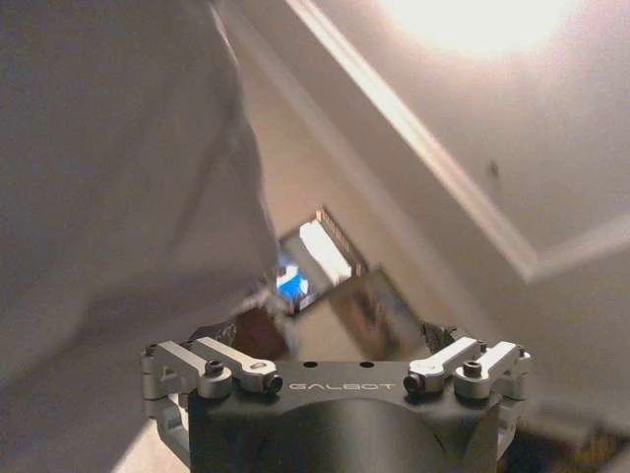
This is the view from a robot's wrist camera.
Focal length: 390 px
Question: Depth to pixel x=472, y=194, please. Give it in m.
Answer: ~2.470 m

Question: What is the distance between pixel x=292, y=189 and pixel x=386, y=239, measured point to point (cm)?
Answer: ~96.8 cm

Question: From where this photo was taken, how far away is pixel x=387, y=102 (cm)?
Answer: ~254.3 cm

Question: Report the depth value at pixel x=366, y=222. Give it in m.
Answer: ~3.530 m

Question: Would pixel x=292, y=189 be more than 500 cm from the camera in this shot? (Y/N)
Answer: N

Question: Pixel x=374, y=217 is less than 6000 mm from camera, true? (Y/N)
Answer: Y

